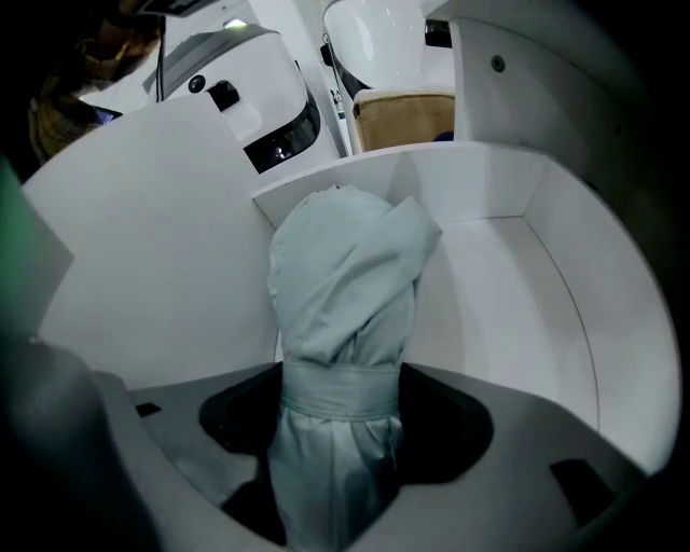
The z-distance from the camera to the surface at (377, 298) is 6.8 centimetres.
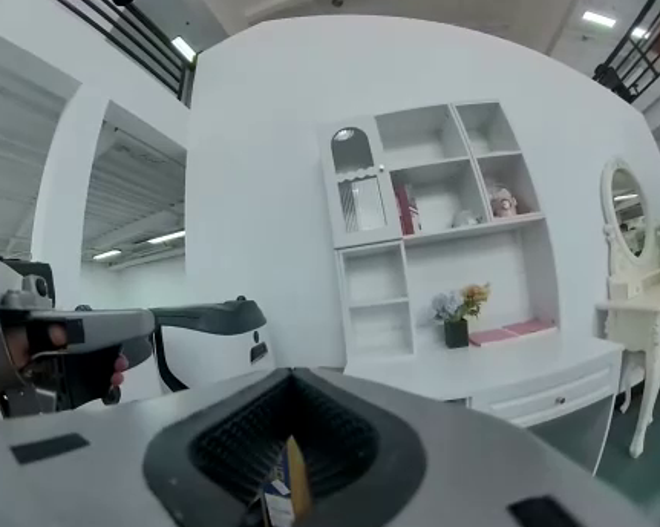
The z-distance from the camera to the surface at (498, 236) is 110.4 centimetres.
